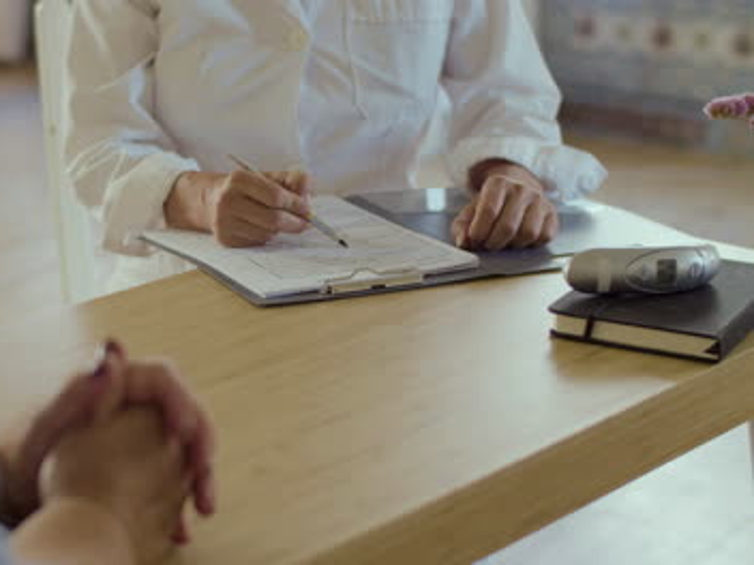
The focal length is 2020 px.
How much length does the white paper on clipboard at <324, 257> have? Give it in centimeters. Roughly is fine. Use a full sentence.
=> A ruler laid along the white paper on clipboard at <324, 257> would read about 27 centimeters.
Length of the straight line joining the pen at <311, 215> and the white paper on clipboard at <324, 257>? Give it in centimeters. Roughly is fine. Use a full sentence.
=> The distance from the pen at <311, 215> to the white paper on clipboard at <324, 257> is 6 centimeters.
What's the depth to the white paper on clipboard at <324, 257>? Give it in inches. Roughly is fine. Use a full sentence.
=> The distance from the camera to the white paper on clipboard at <324, 257> is 67 inches.
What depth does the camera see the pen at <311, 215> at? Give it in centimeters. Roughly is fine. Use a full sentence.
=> The camera sees the pen at <311, 215> at a depth of 175 centimeters.
